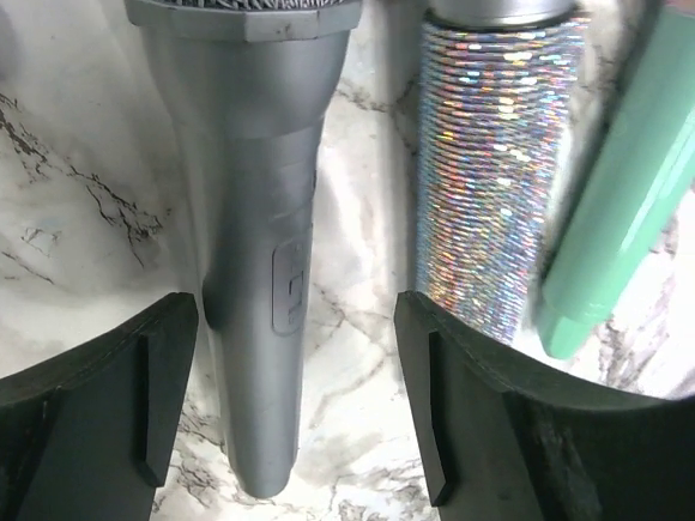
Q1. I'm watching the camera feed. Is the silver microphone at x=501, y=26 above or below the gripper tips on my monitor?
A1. The silver microphone at x=501, y=26 appears above the gripper tips in the camera image.

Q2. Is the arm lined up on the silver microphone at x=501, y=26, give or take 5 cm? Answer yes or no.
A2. no

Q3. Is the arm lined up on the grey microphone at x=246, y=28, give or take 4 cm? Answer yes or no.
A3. no

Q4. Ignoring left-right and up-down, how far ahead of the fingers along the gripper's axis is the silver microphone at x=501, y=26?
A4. About 2.6 cm along the axis.

